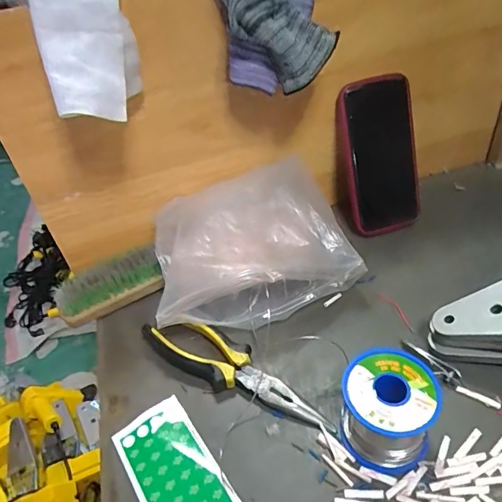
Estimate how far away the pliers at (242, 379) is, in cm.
38.7
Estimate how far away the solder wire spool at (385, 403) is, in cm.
32.5
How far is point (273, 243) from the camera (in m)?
0.407
